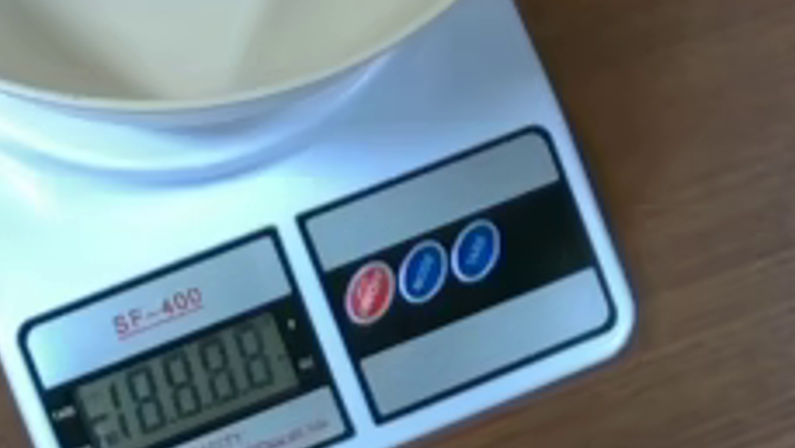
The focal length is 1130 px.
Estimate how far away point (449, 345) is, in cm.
28.3
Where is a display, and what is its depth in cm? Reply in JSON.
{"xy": [223, 373], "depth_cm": 27.7}
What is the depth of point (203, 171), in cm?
27.1
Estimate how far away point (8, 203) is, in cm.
27.4
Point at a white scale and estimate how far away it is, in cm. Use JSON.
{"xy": [286, 283], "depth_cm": 27.8}
